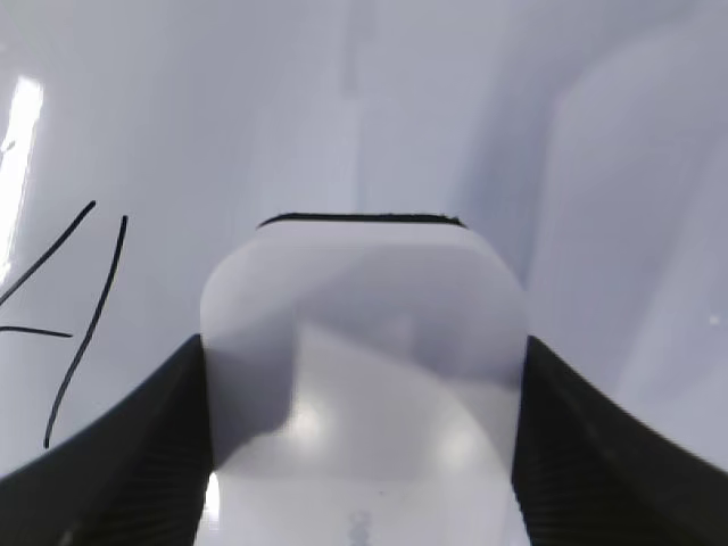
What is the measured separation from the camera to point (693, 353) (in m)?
0.23

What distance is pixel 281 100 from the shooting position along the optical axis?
213 mm

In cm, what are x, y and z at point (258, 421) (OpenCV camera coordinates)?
(-2.1, 3.3, 10.8)

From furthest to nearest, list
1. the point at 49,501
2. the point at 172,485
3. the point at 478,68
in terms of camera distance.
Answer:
the point at 478,68 → the point at 172,485 → the point at 49,501

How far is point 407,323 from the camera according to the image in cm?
10.2

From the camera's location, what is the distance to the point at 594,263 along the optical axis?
22.6cm

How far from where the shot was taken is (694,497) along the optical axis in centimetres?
6.7

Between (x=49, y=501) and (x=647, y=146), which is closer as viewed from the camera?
(x=49, y=501)

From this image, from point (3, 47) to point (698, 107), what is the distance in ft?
0.86

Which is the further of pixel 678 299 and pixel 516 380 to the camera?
pixel 678 299

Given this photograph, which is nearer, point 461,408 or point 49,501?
point 49,501

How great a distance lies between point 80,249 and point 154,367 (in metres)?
0.06

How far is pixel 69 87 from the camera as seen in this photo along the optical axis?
0.701ft

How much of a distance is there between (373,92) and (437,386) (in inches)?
5.44

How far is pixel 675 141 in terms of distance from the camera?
215 mm

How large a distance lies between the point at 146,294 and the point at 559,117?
0.18m

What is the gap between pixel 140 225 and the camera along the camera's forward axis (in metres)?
0.23

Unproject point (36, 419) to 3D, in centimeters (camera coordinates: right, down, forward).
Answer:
(-14.3, 7.3, 24.4)

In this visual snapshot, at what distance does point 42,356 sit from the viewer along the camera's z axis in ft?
0.78

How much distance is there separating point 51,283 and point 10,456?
85mm

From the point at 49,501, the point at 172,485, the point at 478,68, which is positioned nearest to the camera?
the point at 49,501

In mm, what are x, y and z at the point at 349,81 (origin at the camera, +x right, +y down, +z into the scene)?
(-6, -65, 211)

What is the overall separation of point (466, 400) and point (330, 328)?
0.03 meters
